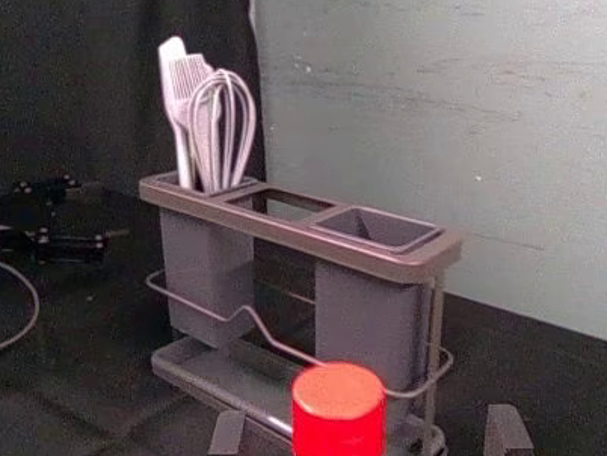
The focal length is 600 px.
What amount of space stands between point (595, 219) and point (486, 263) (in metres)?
0.180

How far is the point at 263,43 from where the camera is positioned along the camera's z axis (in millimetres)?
1039

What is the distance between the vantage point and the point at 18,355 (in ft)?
1.697

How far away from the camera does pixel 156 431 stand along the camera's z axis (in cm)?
42.5

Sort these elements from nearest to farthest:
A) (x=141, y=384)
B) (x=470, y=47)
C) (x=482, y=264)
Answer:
(x=141, y=384) < (x=470, y=47) < (x=482, y=264)

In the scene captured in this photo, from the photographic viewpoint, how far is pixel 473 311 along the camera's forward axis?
573 millimetres

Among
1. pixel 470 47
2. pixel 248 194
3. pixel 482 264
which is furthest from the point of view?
pixel 482 264

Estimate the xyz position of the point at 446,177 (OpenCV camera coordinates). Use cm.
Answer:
(22.0, -7.8, 90.6)

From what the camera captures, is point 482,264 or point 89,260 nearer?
point 89,260

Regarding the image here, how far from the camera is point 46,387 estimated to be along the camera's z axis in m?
0.475

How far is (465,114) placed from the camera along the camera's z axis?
85.3cm

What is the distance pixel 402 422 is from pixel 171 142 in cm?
76.3

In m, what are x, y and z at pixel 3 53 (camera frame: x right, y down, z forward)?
(-0.421, -0.246, 0.840)

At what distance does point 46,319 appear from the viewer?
1.871 feet

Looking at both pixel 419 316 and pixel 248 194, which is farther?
pixel 248 194

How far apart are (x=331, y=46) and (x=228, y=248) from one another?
2.036 ft

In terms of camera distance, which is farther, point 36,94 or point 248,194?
point 36,94

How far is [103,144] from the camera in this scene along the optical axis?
3.178 feet

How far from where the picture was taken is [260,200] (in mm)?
414

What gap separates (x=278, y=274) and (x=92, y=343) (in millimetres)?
212

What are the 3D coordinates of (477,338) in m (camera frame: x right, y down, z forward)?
(0.157, 0.100, 0.532)

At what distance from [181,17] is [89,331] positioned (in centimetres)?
59.9

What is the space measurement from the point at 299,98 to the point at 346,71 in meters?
0.112
